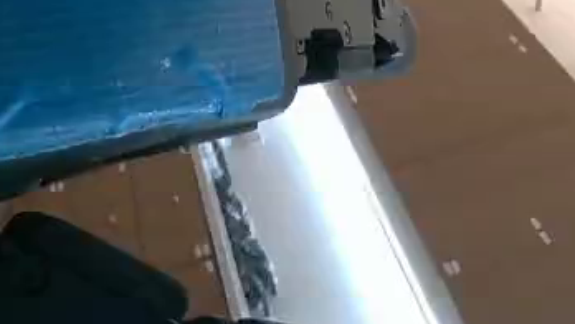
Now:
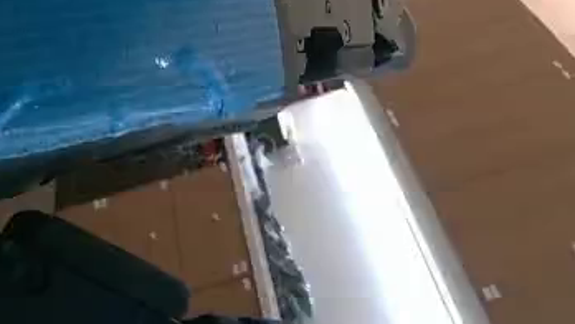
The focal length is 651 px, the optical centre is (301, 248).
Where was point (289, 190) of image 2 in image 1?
[250, 169]
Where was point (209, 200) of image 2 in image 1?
[168, 182]
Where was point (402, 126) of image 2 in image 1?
[360, 101]
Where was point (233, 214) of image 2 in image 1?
[194, 194]
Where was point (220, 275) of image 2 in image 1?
[181, 257]
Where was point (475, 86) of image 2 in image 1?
[433, 61]
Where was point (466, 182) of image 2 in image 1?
[426, 158]
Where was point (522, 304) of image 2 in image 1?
[483, 279]
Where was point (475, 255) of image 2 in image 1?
[435, 231]
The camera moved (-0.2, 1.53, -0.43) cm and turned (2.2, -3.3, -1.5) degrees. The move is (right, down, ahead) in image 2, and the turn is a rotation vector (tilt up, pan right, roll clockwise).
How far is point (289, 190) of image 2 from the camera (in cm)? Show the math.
Same point in image 1: (250, 169)
Lens distortion: small
Corrected for the turn = (250, 169) rotated by (-2.2, 3.3, 1.5) degrees = (289, 194)
Parallax in y = 194 - 190 = 4 px, too small to triangulate
Estimated depth ≈ 287.1 cm
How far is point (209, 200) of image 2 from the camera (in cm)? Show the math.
Same point in image 1: (168, 182)
Lens distortion: small
Corrected for the turn = (168, 182) rotated by (-2.2, 3.3, 1.5) degrees = (208, 205)
Parallax in y = 205 - 200 = 5 px, too small to triangulate
Estimated depth ≈ 254.6 cm
